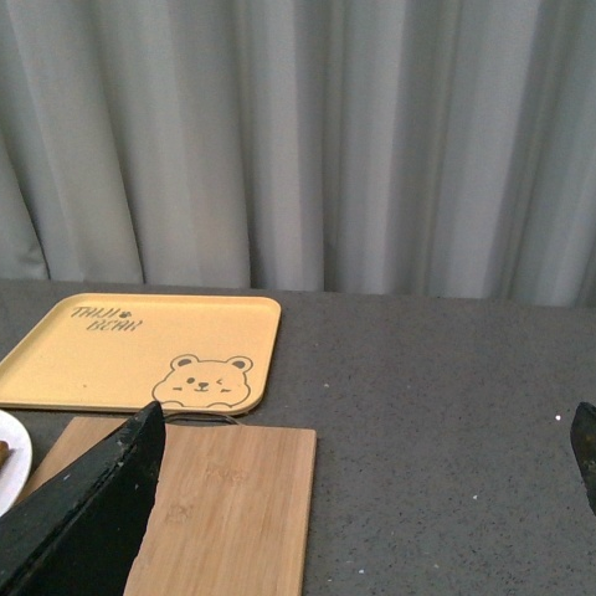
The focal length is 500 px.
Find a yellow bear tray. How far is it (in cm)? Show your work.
Pixel: (132, 354)
Endpoints: (10, 351), (270, 357)
Size in the image = sqrt((270 - 10)^2 + (357 - 351)^2) = 260 px
Physical size ≈ 31.1 cm
Distance from the camera = focal length * physical size / size in the image = 500 * 31.1 / 260 = 59.8 cm
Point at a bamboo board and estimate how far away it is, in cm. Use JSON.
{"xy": [231, 498], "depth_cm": 39.8}
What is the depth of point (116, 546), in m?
0.08
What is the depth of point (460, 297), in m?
0.73
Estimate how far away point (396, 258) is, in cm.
71.4
